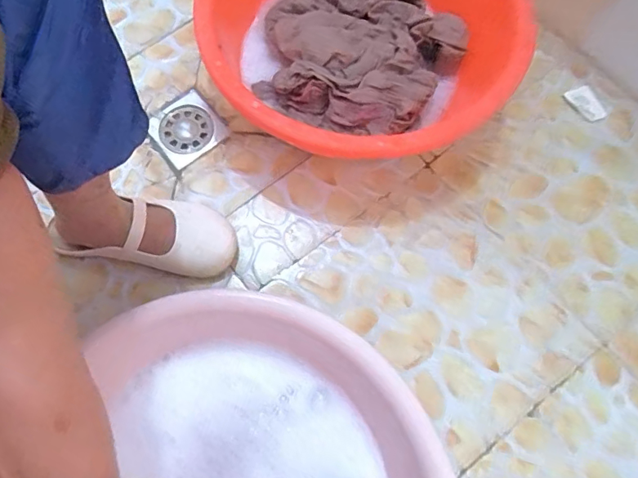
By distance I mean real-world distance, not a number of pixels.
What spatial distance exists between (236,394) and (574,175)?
0.522 metres

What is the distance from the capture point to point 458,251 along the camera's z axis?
25.89 inches

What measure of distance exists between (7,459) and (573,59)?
82.4 cm

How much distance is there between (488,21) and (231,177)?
1.305ft

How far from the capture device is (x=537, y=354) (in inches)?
24.79

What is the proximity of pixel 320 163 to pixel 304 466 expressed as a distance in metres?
0.375

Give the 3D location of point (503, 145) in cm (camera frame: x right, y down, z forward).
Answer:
(25.3, -13.3, 71.0)

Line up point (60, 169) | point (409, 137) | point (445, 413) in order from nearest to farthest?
1. point (60, 169)
2. point (409, 137)
3. point (445, 413)

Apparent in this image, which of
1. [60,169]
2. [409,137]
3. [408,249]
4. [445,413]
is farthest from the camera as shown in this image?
[408,249]

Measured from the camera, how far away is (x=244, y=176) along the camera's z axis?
2.204ft

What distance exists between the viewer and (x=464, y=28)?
0.656m

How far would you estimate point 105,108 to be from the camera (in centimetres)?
38.1

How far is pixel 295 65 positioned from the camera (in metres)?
0.662

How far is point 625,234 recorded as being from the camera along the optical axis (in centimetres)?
68.0

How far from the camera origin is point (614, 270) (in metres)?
0.665

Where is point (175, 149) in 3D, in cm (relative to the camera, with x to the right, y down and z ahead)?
(-21.2, -13.1, 68.1)

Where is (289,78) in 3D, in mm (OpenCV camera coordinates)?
(-42, -222, 654)

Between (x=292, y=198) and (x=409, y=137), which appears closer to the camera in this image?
(x=409, y=137)

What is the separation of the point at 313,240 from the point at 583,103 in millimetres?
431

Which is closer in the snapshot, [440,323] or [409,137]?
[409,137]

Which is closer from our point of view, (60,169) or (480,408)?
(60,169)

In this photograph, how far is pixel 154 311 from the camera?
1.486 feet

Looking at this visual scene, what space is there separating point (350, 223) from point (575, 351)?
30.4 cm
